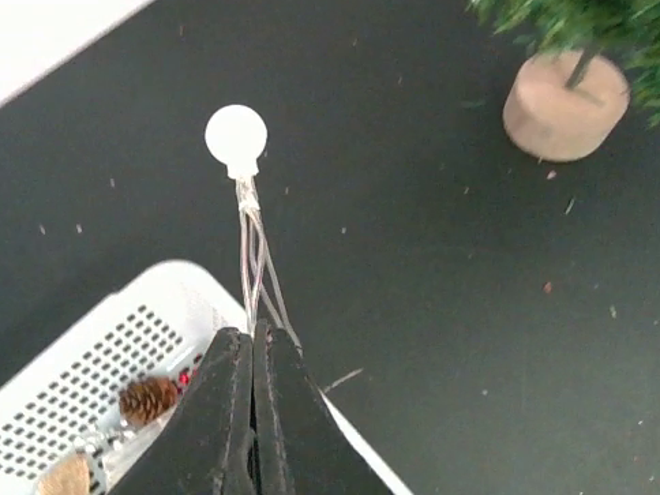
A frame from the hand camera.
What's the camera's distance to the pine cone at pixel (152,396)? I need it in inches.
The pine cone at pixel (152,396) sits about 16.6 inches away.
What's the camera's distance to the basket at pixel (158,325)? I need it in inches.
The basket at pixel (158,325) sits about 16.9 inches away.
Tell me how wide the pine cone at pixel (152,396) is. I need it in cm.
Close to 3.1 centimetres.
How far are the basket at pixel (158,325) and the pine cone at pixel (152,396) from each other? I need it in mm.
Best guess: 55 millimetres.
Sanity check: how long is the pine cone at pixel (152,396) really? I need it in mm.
47 millimetres or so.
